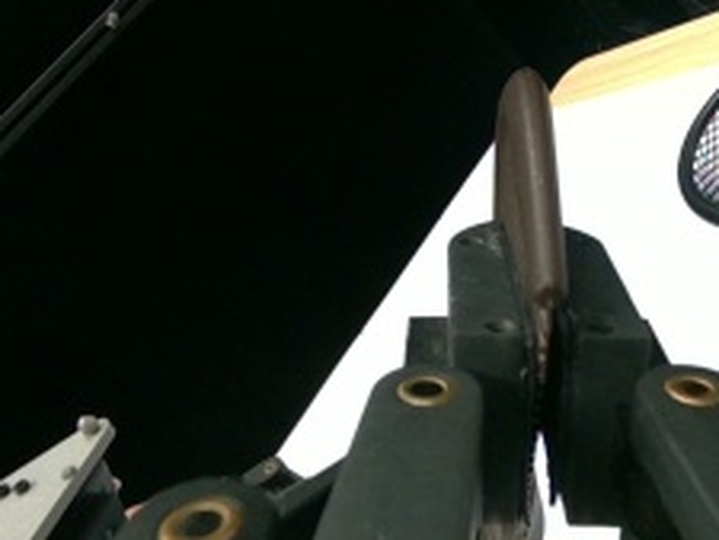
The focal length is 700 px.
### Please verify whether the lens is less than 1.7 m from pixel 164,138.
yes

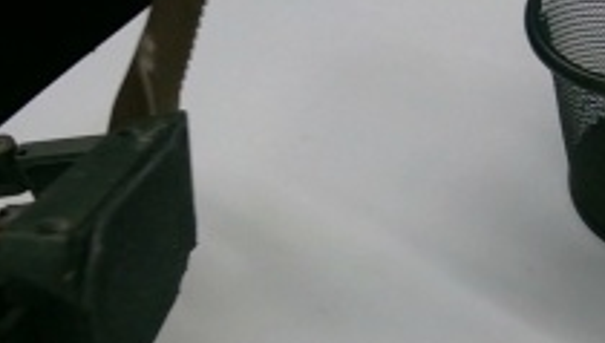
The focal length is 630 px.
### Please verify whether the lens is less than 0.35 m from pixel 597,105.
yes

